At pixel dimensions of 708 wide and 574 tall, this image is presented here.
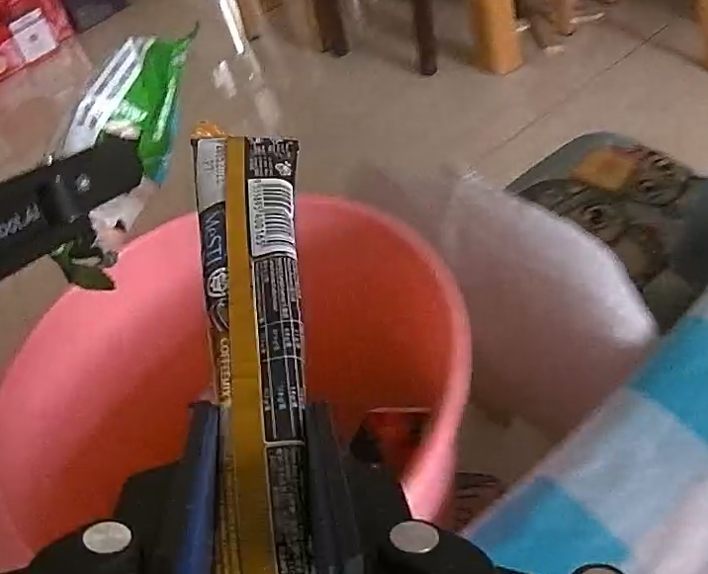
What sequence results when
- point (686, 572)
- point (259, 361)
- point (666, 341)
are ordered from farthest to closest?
point (666, 341) > point (686, 572) > point (259, 361)

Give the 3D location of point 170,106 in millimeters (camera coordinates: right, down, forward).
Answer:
(-62, -62, 196)

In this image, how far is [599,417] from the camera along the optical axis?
0.801ft

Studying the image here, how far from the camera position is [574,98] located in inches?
48.25

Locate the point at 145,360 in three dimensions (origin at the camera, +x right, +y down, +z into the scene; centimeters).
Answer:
(-11.9, 4.3, 33.6)

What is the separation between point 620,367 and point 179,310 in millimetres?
237

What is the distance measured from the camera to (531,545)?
211mm

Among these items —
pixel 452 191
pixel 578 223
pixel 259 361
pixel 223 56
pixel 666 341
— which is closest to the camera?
pixel 259 361

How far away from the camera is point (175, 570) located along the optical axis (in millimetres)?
69

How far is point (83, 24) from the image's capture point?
8.507 ft

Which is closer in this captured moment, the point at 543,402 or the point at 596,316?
the point at 596,316

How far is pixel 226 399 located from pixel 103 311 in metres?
0.23

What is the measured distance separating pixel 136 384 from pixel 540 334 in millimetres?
227

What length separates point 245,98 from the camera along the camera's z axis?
1.57m

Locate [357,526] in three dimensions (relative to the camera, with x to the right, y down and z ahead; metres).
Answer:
(0.001, 0.033, 0.081)

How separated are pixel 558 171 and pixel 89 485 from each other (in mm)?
573

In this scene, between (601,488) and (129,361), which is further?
(129,361)

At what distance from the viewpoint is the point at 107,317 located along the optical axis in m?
0.31

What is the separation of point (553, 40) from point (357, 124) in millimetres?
577

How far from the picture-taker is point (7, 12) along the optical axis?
2278 millimetres

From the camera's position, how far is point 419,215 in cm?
36.3

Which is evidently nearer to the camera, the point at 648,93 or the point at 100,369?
the point at 100,369

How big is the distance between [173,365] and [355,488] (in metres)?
0.28
